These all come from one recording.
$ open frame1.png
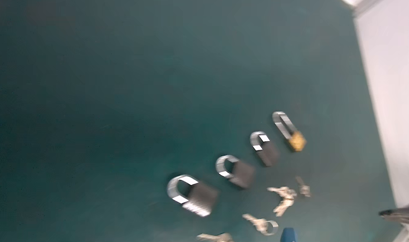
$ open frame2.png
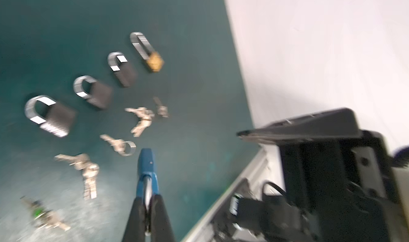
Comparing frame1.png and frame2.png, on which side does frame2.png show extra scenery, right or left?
right

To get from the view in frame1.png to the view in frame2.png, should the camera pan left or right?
right

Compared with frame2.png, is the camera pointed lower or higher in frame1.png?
higher

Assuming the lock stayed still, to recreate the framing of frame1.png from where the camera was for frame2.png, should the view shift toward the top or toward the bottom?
toward the top

